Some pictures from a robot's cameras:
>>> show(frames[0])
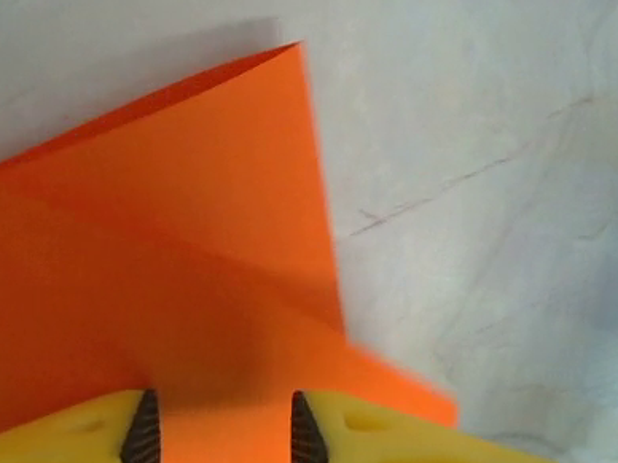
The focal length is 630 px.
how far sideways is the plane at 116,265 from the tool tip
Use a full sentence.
Relative to the jaws, the side-to-side position of the plane at 116,265 is 1.4 cm to the left.
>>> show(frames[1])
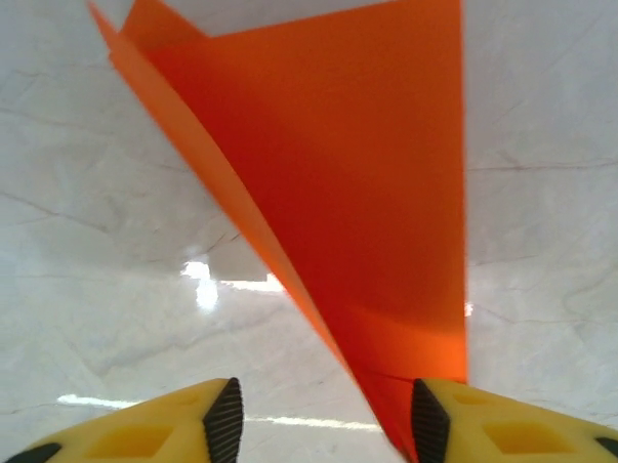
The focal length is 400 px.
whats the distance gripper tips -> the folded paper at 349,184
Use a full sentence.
Measured at the fingertips, my distance to the folded paper at 349,184 is 5.4 cm.
